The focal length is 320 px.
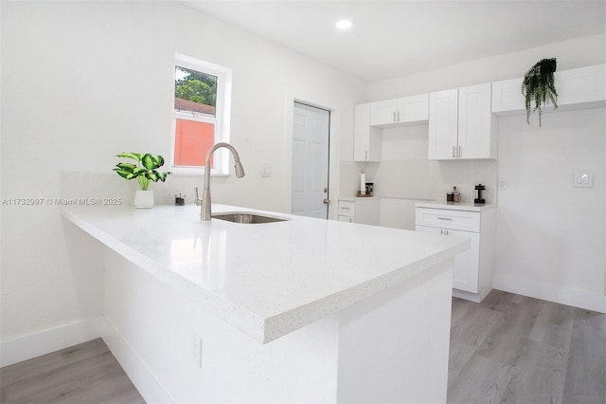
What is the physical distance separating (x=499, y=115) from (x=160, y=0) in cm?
333

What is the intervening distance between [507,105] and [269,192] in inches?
97.6

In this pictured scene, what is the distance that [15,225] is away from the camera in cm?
195

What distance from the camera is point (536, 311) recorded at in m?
2.92

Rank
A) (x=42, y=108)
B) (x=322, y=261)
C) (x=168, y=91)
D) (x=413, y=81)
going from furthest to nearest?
(x=413, y=81)
(x=168, y=91)
(x=42, y=108)
(x=322, y=261)

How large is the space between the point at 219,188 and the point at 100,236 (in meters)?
1.63

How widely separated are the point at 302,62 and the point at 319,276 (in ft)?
10.9

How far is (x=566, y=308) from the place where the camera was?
3.01 m

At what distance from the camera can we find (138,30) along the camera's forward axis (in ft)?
7.68

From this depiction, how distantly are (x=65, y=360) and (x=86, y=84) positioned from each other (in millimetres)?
1760

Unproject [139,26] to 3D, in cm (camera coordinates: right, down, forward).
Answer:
(-119, -128, 234)

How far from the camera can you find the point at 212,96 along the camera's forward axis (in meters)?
2.95

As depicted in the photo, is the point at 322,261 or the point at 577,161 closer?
the point at 322,261

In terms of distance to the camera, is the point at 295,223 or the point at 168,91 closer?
the point at 295,223

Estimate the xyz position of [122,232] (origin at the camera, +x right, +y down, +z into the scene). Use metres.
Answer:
(-0.66, 0.11, 1.18)

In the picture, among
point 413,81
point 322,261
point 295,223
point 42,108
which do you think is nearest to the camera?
point 322,261

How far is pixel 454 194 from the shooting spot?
369cm

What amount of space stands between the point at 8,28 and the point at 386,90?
12.5 feet

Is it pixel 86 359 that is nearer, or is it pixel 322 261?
pixel 322 261

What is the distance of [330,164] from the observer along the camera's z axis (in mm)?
4035

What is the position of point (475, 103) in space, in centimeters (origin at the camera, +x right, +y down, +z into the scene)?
(179, -101, 334)

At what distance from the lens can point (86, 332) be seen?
2234 millimetres

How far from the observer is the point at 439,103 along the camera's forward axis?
3.60m
